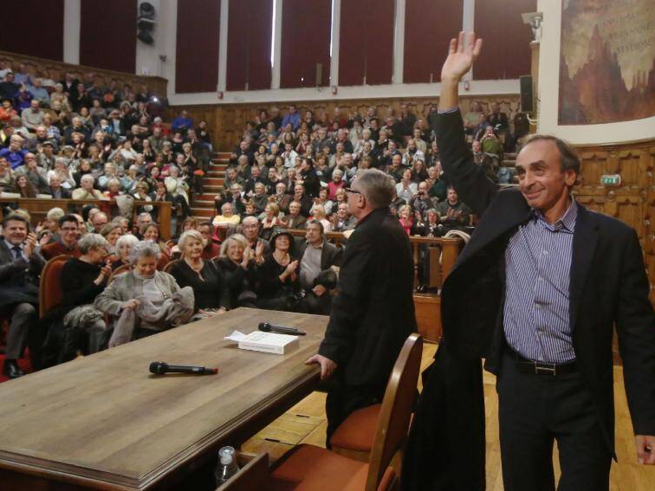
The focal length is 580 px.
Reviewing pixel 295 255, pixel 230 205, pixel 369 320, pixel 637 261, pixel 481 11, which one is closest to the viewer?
pixel 637 261

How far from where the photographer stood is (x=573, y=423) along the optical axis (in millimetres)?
1538

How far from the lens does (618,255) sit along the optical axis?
5.07ft

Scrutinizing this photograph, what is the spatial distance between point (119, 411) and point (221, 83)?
1427 cm

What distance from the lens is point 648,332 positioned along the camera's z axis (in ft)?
4.99

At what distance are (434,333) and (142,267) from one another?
3.04 meters

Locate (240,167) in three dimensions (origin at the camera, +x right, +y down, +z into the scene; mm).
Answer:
(-1751, -1565, 11670)

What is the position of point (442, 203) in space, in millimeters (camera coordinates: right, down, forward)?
(1611, -585, 8303)

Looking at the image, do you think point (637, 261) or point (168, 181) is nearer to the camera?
point (637, 261)

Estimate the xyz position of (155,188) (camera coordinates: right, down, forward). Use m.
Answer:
(-3.07, -1.02, 10.32)

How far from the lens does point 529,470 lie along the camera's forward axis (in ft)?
5.28

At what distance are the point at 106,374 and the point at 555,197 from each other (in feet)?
5.08

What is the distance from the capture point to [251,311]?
332 centimetres

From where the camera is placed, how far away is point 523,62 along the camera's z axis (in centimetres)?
1223

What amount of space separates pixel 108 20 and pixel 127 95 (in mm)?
2272

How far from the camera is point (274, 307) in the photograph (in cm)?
487

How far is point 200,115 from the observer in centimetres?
1504

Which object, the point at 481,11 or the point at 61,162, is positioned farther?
the point at 481,11

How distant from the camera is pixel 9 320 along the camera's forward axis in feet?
15.3

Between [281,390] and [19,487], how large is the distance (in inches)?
31.3

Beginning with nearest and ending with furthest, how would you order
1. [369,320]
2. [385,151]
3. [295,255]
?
1. [369,320]
2. [295,255]
3. [385,151]

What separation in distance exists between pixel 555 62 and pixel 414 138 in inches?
137

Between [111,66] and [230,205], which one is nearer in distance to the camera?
[230,205]
